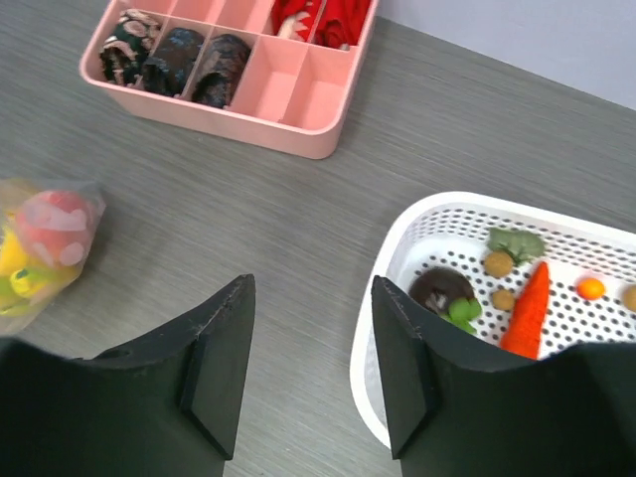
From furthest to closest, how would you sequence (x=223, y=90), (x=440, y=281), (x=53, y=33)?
1. (x=53, y=33)
2. (x=223, y=90)
3. (x=440, y=281)

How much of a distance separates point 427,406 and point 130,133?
531 millimetres

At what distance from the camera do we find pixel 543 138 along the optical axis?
0.461 metres

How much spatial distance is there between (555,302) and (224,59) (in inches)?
17.33

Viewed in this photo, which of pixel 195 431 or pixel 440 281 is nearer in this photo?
pixel 195 431

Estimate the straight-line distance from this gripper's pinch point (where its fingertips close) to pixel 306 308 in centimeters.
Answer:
28.8

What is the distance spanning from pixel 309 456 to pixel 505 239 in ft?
0.978

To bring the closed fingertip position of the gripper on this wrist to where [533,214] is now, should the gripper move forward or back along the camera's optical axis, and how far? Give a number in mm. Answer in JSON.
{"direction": "forward", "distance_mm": 204}

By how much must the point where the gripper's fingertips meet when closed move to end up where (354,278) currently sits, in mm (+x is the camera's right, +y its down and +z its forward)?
(42, 27, 286)

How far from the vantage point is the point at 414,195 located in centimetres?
45.4

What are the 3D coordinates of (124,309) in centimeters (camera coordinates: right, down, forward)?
(-22.4, 8.2, 44.6)

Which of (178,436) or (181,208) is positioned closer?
(178,436)

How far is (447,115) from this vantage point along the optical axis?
476 mm

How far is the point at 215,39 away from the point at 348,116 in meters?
0.177

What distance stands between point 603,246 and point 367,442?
298 millimetres

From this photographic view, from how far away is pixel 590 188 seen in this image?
44.3cm

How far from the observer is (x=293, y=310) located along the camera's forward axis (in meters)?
0.432

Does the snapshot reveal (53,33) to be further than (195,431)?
Yes

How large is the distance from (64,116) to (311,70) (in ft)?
1.110

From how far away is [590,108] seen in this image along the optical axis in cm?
46.8

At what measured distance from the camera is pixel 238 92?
1.389ft

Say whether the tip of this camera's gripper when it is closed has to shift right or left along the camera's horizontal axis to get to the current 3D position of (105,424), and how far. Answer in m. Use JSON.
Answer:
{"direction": "left", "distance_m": 0.027}

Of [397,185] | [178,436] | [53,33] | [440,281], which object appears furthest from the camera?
[53,33]

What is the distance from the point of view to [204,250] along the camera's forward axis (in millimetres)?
456

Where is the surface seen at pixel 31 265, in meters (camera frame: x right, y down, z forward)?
(-0.256, 0.025, 0.341)

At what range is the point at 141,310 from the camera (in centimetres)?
44.4

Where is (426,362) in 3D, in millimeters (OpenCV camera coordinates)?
(21, 25, 77)
